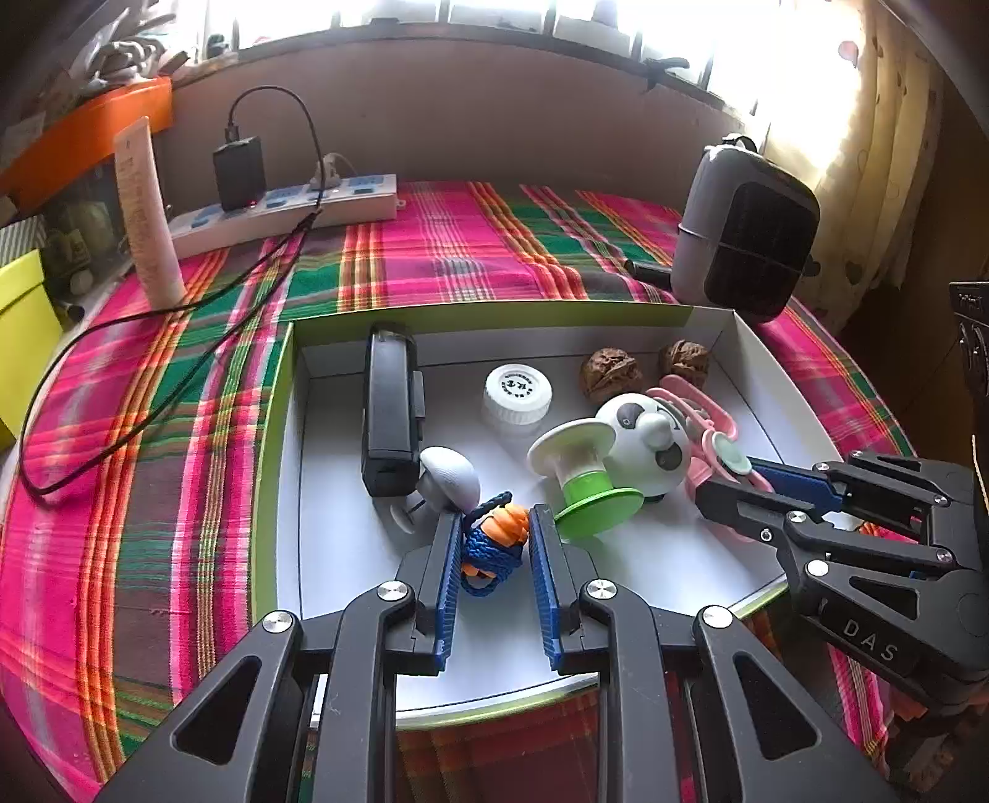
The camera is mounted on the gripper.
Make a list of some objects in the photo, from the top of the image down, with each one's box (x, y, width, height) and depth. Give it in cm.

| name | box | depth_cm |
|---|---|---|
| black and gray speaker | [671, 135, 149, 187] | 18.7 |
| black plastic device | [213, 137, 53, 74] | 23.5 |
| white power strip | [169, 174, 229, 85] | 26.8 |
| white cardboard box | [252, 301, 587, 427] | 11.8 |
| black plastic device | [361, 324, 64, 173] | 12.7 |
| white bottle cap | [483, 364, 69, 62] | 14.6 |
| pink plastic clip | [646, 375, 127, 126] | 15.2 |
| white panda toy | [596, 393, 95, 109] | 13.7 |
| green and white spool | [528, 419, 116, 120] | 12.6 |
| white mushroom-shaped object | [391, 447, 89, 85] | 11.5 |

